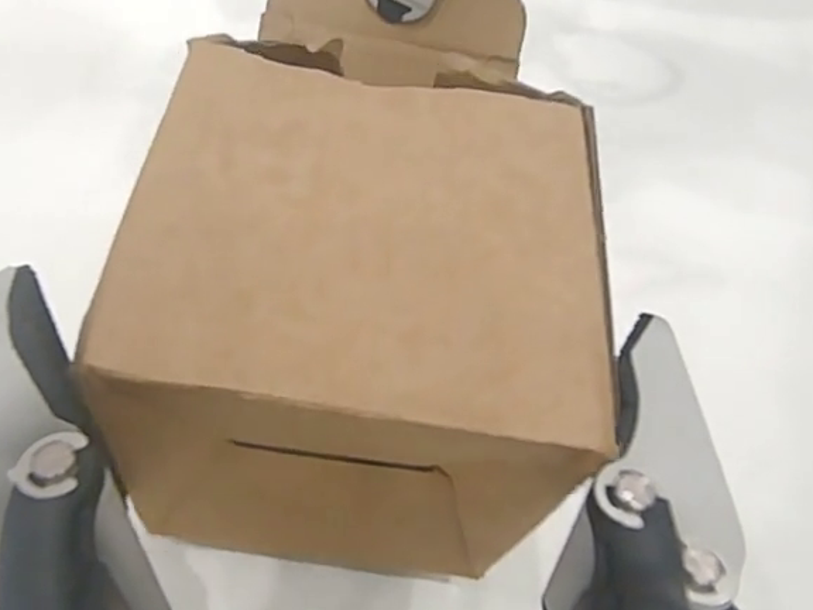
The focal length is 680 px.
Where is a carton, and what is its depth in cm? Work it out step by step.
Pixel: (354, 280)
Edge pixels: (101, 275), (610, 362)
Size in pixels = sqrt((610 - 101)^2 + (362 - 275)^2) = 516 px
Real size: about 7.7 cm
Distance from the camera = focal length * real size / size in pixels = 680 * 7.7 / 516 = 10.1 cm
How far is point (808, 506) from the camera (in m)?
0.194
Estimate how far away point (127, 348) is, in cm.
9.4
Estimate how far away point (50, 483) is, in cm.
8.2
